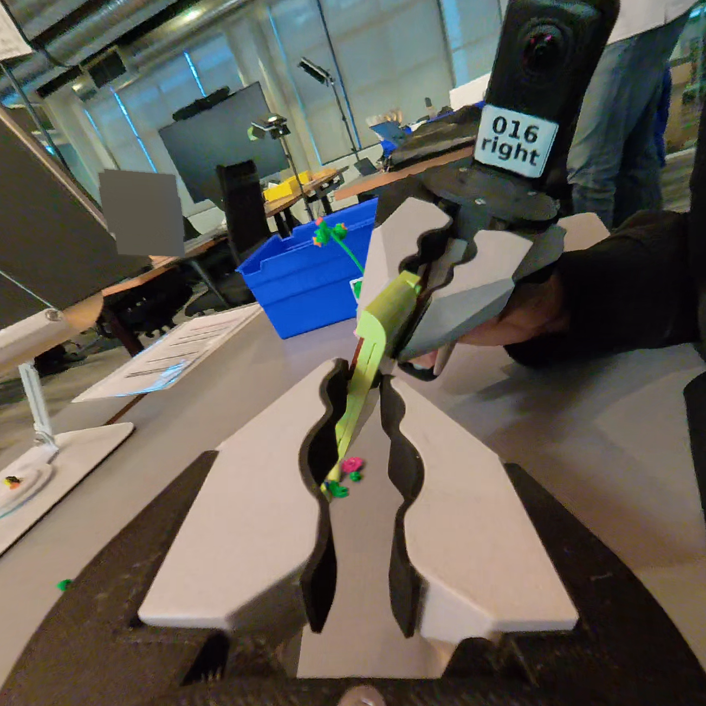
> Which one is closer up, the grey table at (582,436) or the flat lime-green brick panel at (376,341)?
flat lime-green brick panel
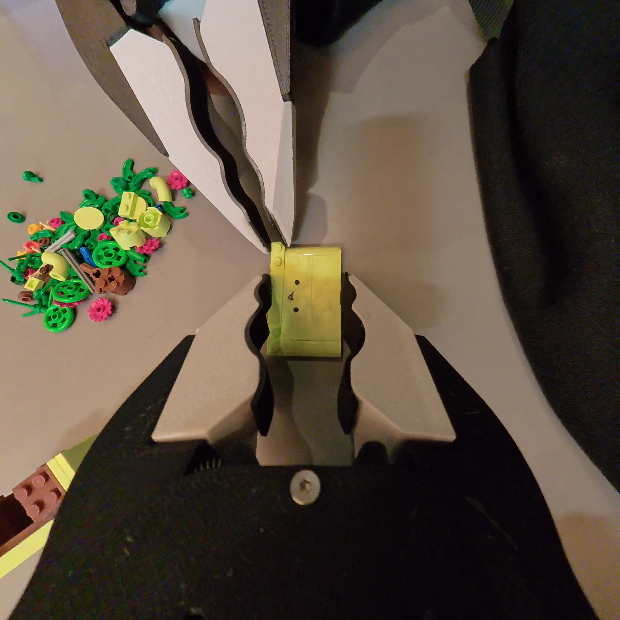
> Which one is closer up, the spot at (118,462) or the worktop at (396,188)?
spot at (118,462)
